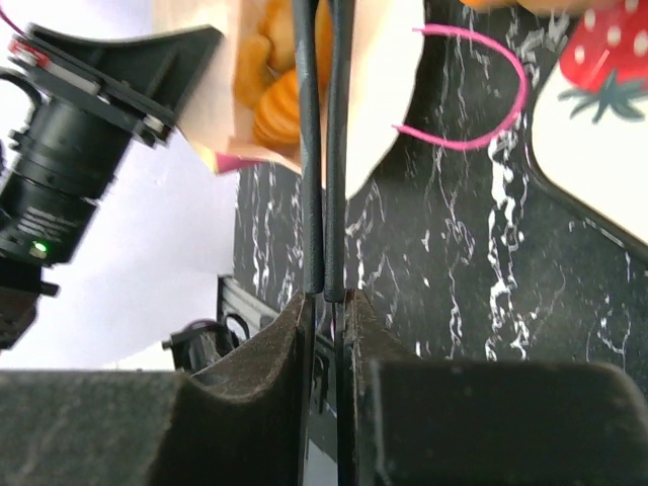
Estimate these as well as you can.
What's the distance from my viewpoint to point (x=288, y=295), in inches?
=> 23.5in.
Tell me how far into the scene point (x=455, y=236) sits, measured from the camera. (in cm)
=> 33.1cm.
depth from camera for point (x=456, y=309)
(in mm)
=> 329mm.
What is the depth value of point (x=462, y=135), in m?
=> 0.326m.
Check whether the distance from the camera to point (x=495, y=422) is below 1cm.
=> Nope.
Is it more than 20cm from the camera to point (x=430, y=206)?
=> Yep.
